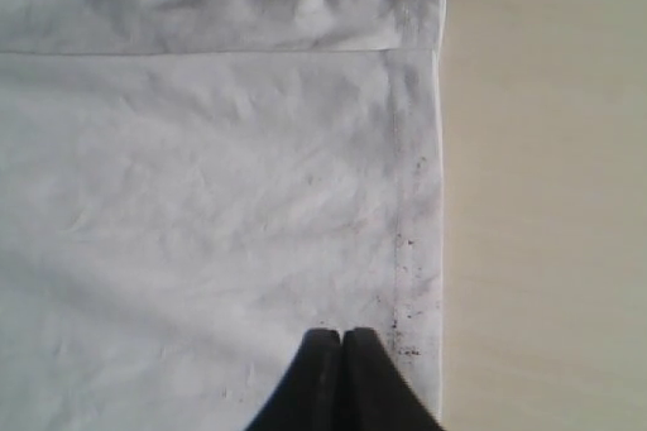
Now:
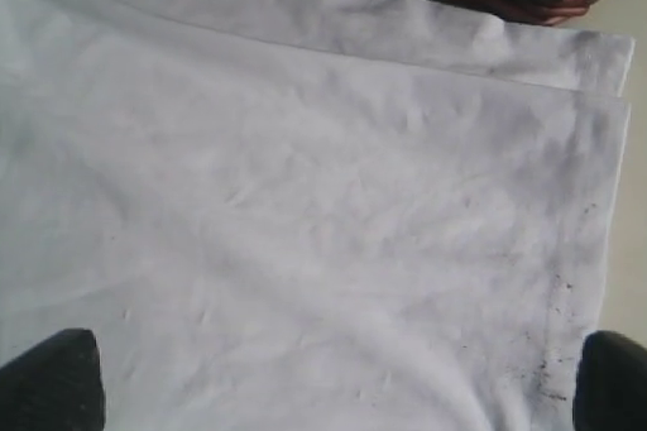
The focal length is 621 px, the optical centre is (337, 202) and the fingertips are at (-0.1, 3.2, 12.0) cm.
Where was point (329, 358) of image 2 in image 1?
[191, 364]
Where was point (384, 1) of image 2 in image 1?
out of view
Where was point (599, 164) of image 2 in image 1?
[419, 117]
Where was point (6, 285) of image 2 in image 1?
out of view
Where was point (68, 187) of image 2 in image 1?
out of view
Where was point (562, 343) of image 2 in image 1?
[411, 299]
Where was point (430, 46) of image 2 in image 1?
[253, 28]
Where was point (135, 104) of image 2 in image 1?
out of view
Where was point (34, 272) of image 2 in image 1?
out of view
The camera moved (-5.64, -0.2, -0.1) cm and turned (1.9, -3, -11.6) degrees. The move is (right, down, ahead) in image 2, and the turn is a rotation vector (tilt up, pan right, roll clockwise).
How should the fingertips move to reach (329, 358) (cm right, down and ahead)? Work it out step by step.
Match in image 1: (191, 364)
Lens distortion: small
With the camera's turn undone = (191, 364) rotated by (-1.9, 3, 11.6) degrees = (192, 355)
Shift in x = 192 − 329 = -137 px
Pixels from centre = 192 − 337 = -145 px
Depth = (focal length × move right − pixels from centre × move ahead) ÷ shift = (621 × (-5.64) − (-145) × (-0.1)) ÷ (-137) = (-3502.44 − 14.5) ÷ (-137) = -3516.94 ÷ (-137) = 25.7 cm
Right of the camera = (x − centre x) × depth ÷ focal length = (329 − 337) × 25.7 ÷ 621 = -0.3 cm
Down from the camera = (y − centre y) × depth ÷ focal length = (358 − 202) × 25.7 ÷ 621 = 6.5 cm
Offset = (right, down, depth) − fingertips = (-0.3, 6.5, 25.7) − (-0.1, 3.2, 12.0) = (-0.2, 3.3, 13.7) cm
Would the fingertips close on that exact spot? no
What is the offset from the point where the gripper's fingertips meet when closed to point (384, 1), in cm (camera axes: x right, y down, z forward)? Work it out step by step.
Match in image 1: out of view, so can't triangulate
Depth by eye ≈ 33.7 cm
Right of the camera = (x − centre x) × depth ÷ focal length = (384 − 337) × 33.7 ÷ 621 = 2.6 cm
Down from the camera = (y − centre y) × depth ÷ focal length = (1 − 202) × 33.7 ÷ 621 = -10.9 cm
Offset = (right, down, depth) − fingertips = (2.6, -10.9, 33.7) − (-0.1, 3.2, 12.0) = (2.7, -14.1, 21.7) cm
Would the fingertips close on that exact spot? no
